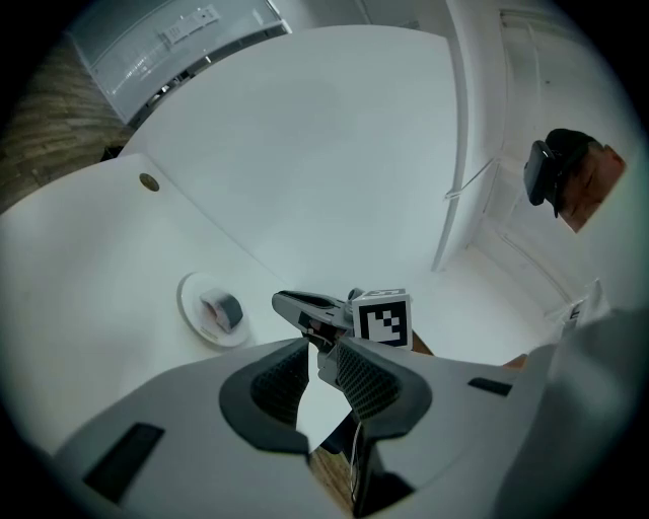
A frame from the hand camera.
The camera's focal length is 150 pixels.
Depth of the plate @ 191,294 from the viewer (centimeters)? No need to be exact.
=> Its depth is about 21 centimeters.
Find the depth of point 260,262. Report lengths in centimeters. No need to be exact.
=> 62 centimeters or so.
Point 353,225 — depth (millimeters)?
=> 745 millimeters or so.
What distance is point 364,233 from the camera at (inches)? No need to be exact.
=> It's about 32 inches away.
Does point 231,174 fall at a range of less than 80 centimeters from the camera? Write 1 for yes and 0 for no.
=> 1
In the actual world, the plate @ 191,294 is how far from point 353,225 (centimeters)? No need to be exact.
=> Roughly 69 centimeters in a straight line.
